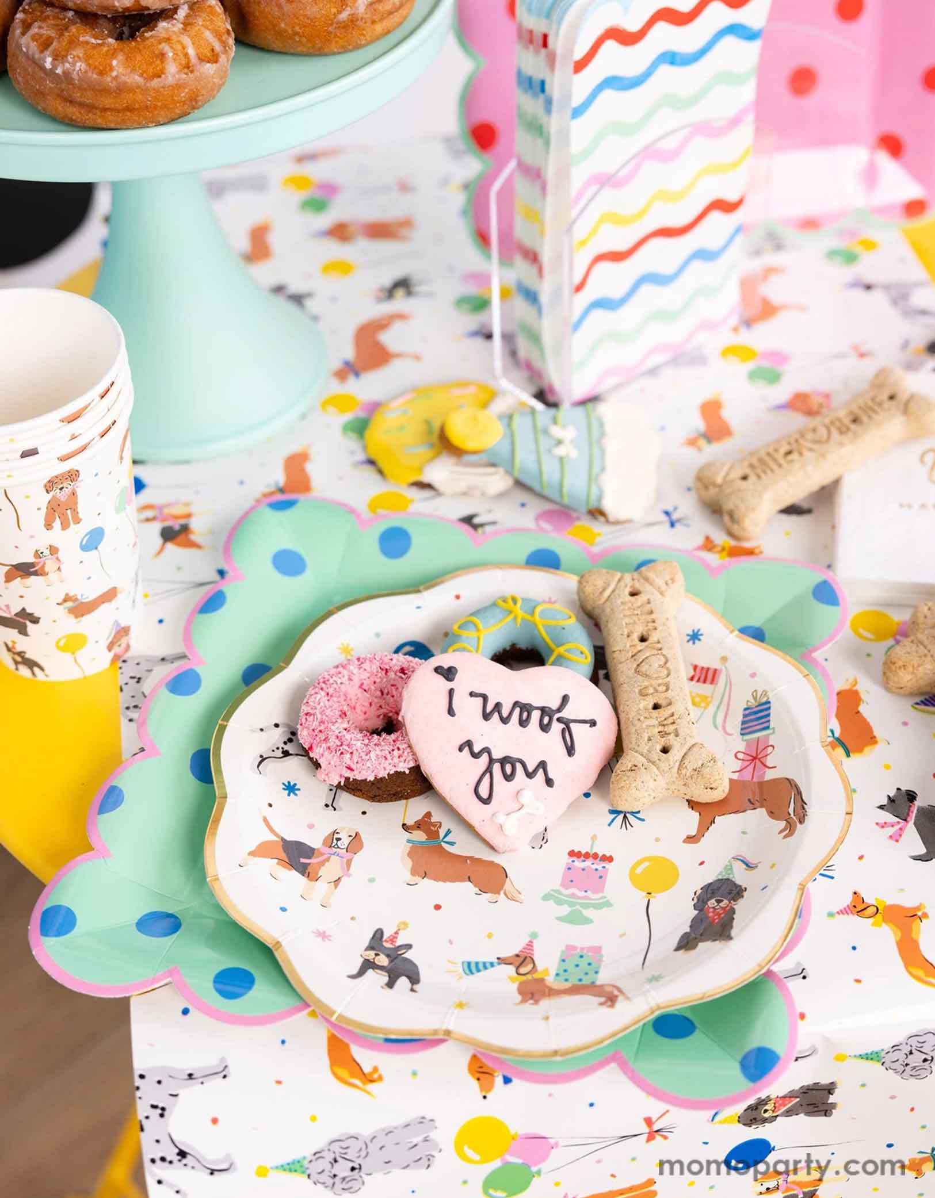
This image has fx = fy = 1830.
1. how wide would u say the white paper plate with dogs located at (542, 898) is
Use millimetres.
about 212 mm
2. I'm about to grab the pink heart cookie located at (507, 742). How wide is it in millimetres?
about 70 mm
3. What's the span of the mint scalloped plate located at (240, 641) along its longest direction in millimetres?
about 308 mm
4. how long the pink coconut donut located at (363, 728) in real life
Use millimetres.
about 50 mm
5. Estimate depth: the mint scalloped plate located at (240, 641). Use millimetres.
about 680 mm
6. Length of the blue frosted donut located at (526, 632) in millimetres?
about 50 mm
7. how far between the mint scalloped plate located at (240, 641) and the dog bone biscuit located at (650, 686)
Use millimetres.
about 156 mm
